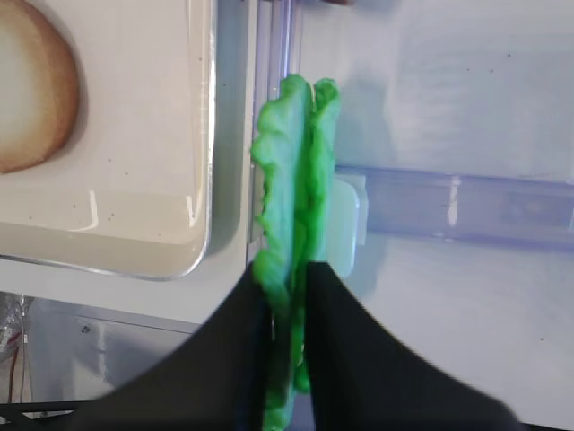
Q: Now determine: point (x=357, y=65) or point (x=61, y=235), which is farther from the camera?
A: point (x=61, y=235)
Q: Compute the depth of point (x=1, y=215) in camera coordinates. Answer in cm. Digits only.
A: 25.7
Q: does point (x=537, y=398) sit closer to the lens than point (x=305, y=192) does
Yes or no?
A: No
Q: Under 24 centimeters from the camera, point (x=284, y=314)? Yes or no?
A: Yes
Q: Give me the range from the camera to point (x=125, y=102). Answer in cm. Digits only.
A: 22.8
Q: What's the distance between point (x=284, y=314) and point (x=125, y=102) (cm)? Digits only.
A: 16.7
Q: how far is point (x=1, y=215) from point (x=305, y=192) in real life
Answer in cm. Digits only.
A: 21.6
